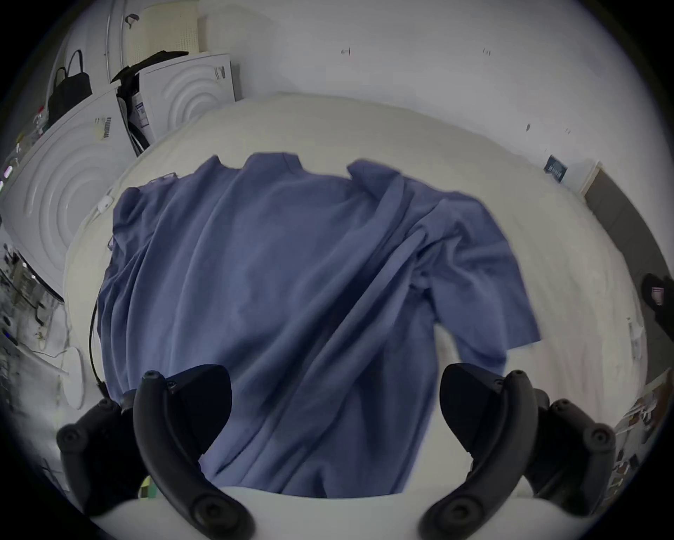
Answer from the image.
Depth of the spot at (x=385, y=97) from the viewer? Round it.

11 inches

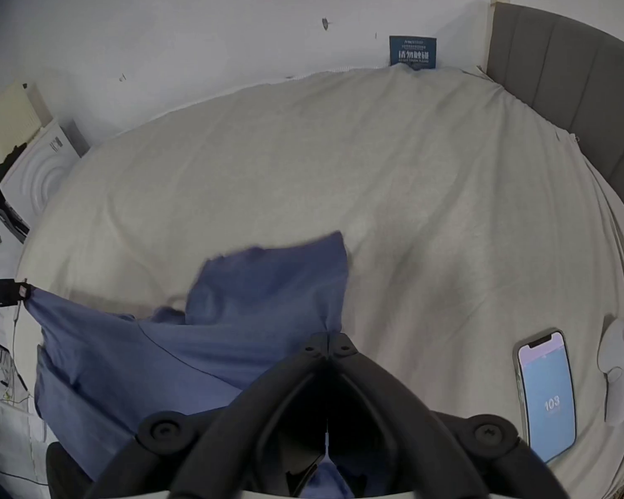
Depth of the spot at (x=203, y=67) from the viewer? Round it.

27 inches

